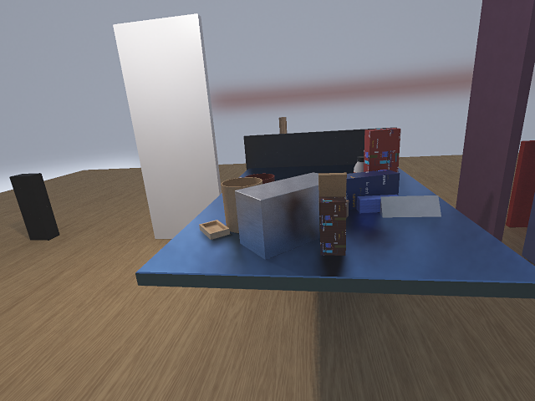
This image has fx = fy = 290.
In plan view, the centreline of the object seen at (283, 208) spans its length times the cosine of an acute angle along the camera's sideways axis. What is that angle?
35°
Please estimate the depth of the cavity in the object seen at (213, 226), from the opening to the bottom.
0.01 metres
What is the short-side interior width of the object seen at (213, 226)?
0.04 metres
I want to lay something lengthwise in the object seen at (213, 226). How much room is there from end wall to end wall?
0.06 metres
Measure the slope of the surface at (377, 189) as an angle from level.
90°
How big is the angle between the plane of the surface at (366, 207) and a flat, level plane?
90°
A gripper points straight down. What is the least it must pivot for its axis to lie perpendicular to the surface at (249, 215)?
90°
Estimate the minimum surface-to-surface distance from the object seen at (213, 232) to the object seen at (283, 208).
0.06 metres
